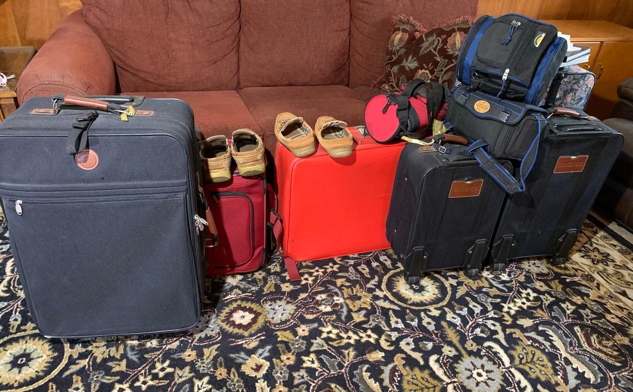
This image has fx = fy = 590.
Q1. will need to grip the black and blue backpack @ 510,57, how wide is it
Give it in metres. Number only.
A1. 0.377

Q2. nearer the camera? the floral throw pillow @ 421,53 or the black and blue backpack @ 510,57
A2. black and blue backpack

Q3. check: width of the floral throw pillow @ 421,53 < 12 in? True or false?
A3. False.

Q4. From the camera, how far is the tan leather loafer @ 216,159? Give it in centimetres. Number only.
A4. 205.6

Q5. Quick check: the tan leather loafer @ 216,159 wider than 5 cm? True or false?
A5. True.

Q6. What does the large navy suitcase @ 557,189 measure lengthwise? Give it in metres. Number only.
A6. 0.688

